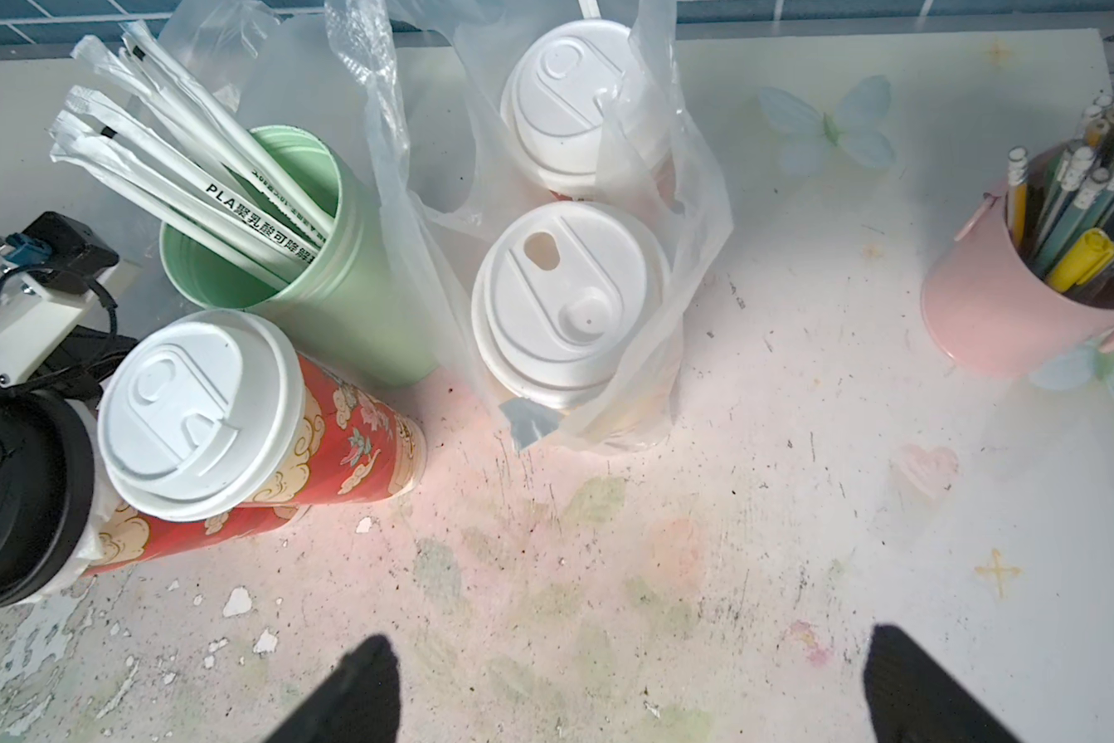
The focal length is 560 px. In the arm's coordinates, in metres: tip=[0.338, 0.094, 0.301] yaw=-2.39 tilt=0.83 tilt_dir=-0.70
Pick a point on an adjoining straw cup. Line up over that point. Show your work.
Adjoining straw cup: pixel (574, 273)
Going straight down, the gripper lands at: (676, 585)
Gap right in the picture: about -0.035 m
Gap up in the picture: about 0.121 m
Picture right, in the arm's axes = (cos(yaw), sin(yaw)) = (cos(-2.39), sin(-2.39)) = (-0.731, -0.683)
Picture up, in the arm's axes = (-sin(yaw), cos(yaw)) = (0.683, -0.731)
Move = gap right * picture right + gap up * picture up = -0.035 * (-0.731, -0.683) + 0.121 * (0.683, -0.731) = (0.108, -0.065) m
Target = tip + move = (0.338, 0.094) + (0.108, -0.065) = (0.446, 0.029) m
Length of the move = sqrt(0.108^2 + (-0.065)^2) = 0.126 m
Lined up before moving (within 0.02 m)? 0.126 >= 0.02, so no
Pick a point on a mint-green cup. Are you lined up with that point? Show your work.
Mint-green cup: pixel (342, 315)
Going straight down, the gripper lands at: (676, 585)
Gap right in the picture: about -0.186 m
Gap up in the picture: about 0.137 m
Picture right, in the arm's axes = (cos(yaw), sin(yaw)) = (cos(-2.39), sin(-2.39)) = (-0.731, -0.683)
Picture up, in the arm's axes = (-sin(yaw), cos(yaw)) = (0.683, -0.731)
Move = gap right * picture right + gap up * picture up = -0.186 * (-0.731, -0.683) + 0.137 * (0.683, -0.731) = (0.230, 0.027) m
Target = tip + move = (0.338, 0.094) + (0.230, 0.027) = (0.568, 0.121) m
Length of the move = sqrt(0.230^2 + 0.027^2) = 0.232 m
Lined up (within 0.02 m)? 0.232 >= 0.02, so no
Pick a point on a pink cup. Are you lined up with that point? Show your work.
Pink cup: pixel (1000, 322)
Going straight down, the gripper lands at: (676, 585)
Gap right in the picture: about 0.195 m
Gap up in the picture: about 0.138 m
Picture right, in the arm's axes = (cos(yaw), sin(yaw)) = (cos(-2.39), sin(-2.39)) = (-0.731, -0.683)
Picture up, in the arm's axes = (-sin(yaw), cos(yaw)) = (0.683, -0.731)
Move = gap right * picture right + gap up * picture up = 0.195 * (-0.731, -0.683) + 0.138 * (0.683, -0.731) = (-0.048, -0.234) m
Target = tip + move = (0.338, 0.094) + (-0.048, -0.234) = (0.290, -0.140) m
Length of the move = sqrt((-0.048)^2 + (-0.234)^2) = 0.239 m
Lined up (within 0.02 m)? 0.239 >= 0.02, so no
